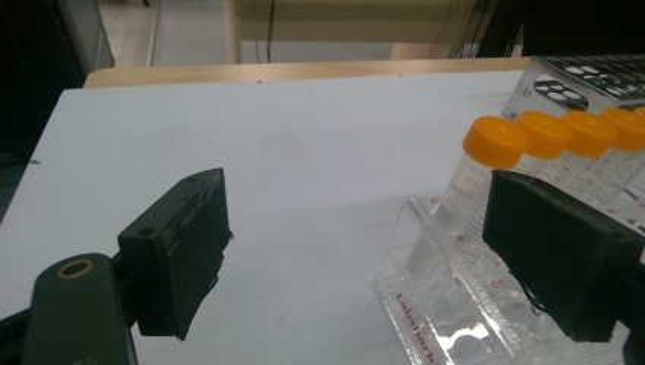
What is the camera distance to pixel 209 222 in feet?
0.27

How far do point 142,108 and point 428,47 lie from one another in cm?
187.7

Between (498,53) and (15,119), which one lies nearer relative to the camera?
(15,119)

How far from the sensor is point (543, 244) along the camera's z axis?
0.08 m

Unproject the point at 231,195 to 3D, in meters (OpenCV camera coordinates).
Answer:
(-0.068, 0.010, 0.249)

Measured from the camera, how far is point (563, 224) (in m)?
0.07

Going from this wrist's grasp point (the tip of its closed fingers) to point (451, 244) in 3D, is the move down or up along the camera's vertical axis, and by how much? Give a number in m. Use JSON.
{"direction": "down", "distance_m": 0.025}

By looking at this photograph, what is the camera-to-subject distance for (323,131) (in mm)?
332

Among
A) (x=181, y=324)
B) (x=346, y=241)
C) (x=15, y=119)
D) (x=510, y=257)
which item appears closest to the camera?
(x=181, y=324)

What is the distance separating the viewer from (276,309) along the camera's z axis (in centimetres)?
18.6

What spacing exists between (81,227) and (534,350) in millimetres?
250

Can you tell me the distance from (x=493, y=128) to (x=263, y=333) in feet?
0.48

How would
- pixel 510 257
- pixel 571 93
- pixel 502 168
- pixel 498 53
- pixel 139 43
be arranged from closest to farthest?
pixel 510 257
pixel 502 168
pixel 571 93
pixel 498 53
pixel 139 43

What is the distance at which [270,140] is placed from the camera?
0.31 m

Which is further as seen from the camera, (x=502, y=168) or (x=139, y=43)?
(x=139, y=43)

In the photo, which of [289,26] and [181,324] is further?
[289,26]

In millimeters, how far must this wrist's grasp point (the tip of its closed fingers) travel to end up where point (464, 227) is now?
66

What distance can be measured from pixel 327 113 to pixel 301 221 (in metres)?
0.16

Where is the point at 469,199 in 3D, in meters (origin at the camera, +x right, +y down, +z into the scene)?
(0.061, 0.007, 0.135)

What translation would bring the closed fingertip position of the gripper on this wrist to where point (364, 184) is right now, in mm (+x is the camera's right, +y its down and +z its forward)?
(26, 0, 166)

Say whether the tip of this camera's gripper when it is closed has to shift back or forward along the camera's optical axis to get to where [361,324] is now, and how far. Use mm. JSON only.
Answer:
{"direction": "forward", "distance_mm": 73}

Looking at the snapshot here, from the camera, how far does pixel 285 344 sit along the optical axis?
0.17 meters

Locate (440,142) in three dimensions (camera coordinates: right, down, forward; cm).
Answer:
(12.3, -4.2, 34.4)

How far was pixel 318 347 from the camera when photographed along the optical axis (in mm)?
172

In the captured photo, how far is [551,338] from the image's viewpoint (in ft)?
0.39

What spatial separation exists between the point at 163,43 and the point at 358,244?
2.51 m

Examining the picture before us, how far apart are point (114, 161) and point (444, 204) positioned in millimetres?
249
